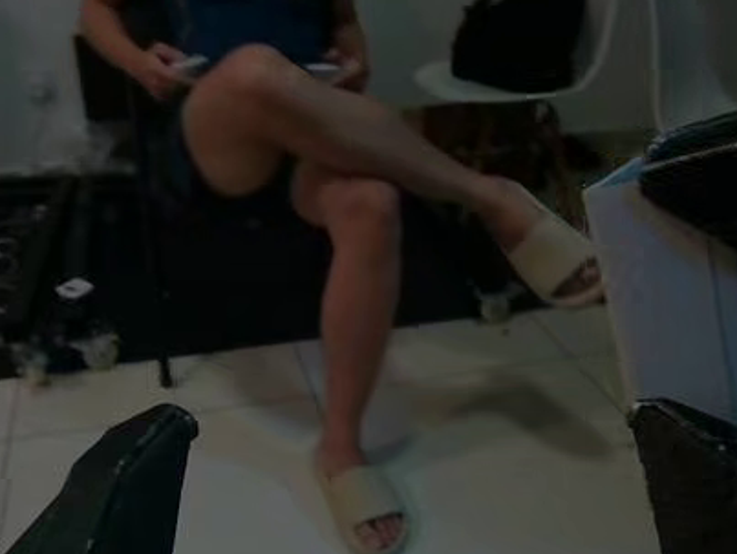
Which is nearer to us in this shot, the point at <423, 529> or the point at <681, 194>? Use a full sentence.
Measured from the camera, the closer of the point at <423, 529> and the point at <681, 194> is the point at <681, 194>.
What is the distance between the point at <313, 551> and the point at <681, 194>, measured point to point? Use a full sentence.
The vector from the point at <313, 551> to the point at <681, 194> has a length of 102.0 cm.
Looking from the camera, how much further away is the point at <116, 386> than the point at <15, 485>? Answer in a sentence.
The depth of the point at <116, 386> minus the depth of the point at <15, 485> comes out to 22.2 cm.
The point at <390, 476> — depth? Use a full sentence.
From the viewpoint of this photo, the point at <390, 476> is 120.0 cm away.
For this image, determine the depth of the point at <209, 130>. Use a full sentence.
The point at <209, 130> lies at roughly 106.5 cm from the camera.
